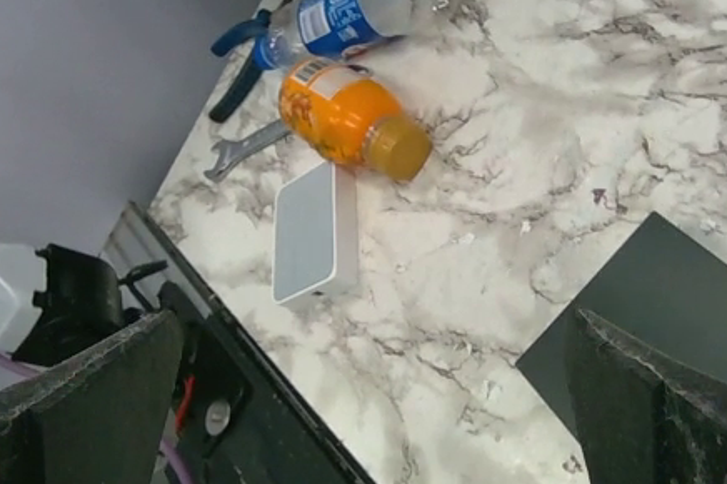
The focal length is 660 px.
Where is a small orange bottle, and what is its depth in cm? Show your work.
Pixel: (352, 121)
Opposite edges: (327, 157), (381, 85)
Size in the image = √((381 - 327)² + (157 - 85)²) = 90 px
Real size ≈ 6.4 cm
Depth = focal length · real size / size in the image = 660 · 6.4 / 90 = 46.9 cm
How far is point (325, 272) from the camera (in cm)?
45.4
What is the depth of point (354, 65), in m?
0.540
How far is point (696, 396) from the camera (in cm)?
9.2
